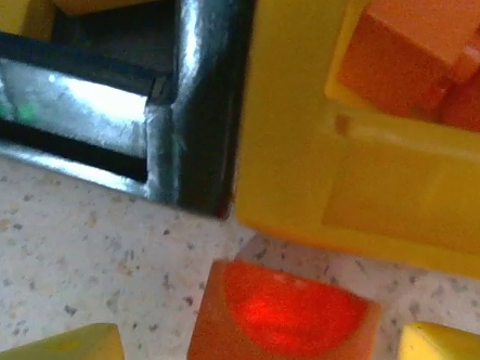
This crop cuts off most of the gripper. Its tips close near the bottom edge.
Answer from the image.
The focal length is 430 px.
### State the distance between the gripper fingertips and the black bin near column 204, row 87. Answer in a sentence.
Distance from the claw tips to the black bin near column 204, row 87 is estimated at 6.1 cm.

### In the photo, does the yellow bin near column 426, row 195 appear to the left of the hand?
no

